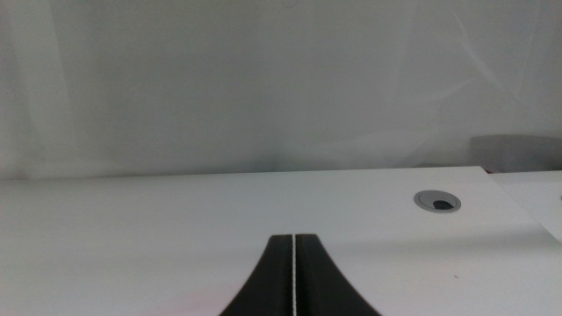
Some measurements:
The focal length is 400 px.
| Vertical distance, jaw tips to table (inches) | 7.3 |
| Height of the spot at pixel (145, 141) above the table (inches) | 2.2 |
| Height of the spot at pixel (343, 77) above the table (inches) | 5.4 |
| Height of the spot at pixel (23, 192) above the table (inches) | 0.0 |
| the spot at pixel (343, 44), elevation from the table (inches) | 7.2 |
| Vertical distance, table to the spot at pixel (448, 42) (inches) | 7.0 |
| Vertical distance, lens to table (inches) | 10.4 |
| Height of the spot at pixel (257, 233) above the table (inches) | 0.0 |
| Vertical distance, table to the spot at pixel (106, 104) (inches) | 4.5 |
